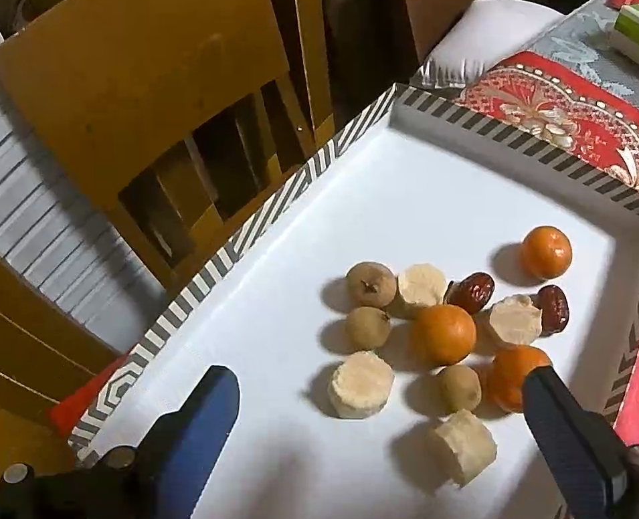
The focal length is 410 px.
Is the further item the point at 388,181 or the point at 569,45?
the point at 569,45

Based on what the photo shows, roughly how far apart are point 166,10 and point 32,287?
1.482 feet

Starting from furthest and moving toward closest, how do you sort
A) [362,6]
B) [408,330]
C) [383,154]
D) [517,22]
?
[362,6]
[517,22]
[383,154]
[408,330]

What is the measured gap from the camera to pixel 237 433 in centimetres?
20.7

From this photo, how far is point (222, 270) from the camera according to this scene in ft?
0.768

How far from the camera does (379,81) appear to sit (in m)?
0.916

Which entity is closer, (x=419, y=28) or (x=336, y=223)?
(x=336, y=223)

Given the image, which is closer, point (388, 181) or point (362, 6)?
point (388, 181)

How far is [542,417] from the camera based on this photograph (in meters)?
0.089

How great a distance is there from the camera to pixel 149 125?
1.662 feet

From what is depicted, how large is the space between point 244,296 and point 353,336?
3.05 inches

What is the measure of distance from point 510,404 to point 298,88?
0.747 metres

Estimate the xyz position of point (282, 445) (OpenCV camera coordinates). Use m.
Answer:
(-0.022, 0.097, 0.201)

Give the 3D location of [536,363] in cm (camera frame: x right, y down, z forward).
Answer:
(10.3, 5.1, 17.3)

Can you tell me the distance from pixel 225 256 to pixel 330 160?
9.8 cm

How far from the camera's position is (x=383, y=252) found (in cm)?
25.5

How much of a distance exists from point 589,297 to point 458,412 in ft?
0.397

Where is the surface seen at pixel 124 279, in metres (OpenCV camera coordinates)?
(-0.364, 0.036, 0.704)

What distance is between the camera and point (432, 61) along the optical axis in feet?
2.332

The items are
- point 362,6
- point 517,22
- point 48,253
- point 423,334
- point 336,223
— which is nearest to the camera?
point 423,334

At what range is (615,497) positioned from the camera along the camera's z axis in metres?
0.053

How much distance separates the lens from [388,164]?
0.294 meters

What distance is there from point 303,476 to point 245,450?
0.034 metres
